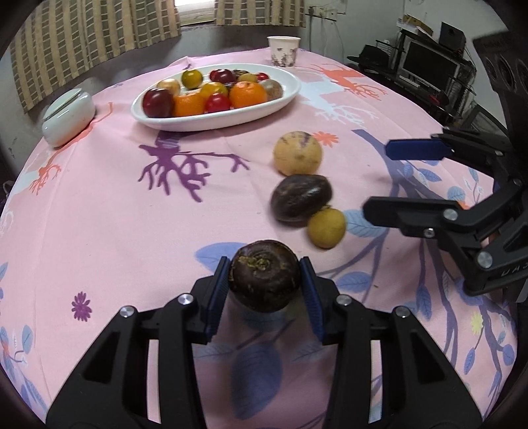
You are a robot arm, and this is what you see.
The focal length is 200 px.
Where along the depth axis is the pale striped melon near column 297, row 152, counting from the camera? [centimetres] about 15 cm
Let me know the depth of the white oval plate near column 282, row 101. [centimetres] about 21 cm
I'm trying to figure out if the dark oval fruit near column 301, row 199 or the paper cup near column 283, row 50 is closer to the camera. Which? the dark oval fruit
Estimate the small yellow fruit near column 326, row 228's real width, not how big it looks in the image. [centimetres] about 3 cm
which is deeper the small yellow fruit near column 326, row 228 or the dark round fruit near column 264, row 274 the small yellow fruit
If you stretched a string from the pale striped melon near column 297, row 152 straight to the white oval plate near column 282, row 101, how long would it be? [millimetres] about 97 mm
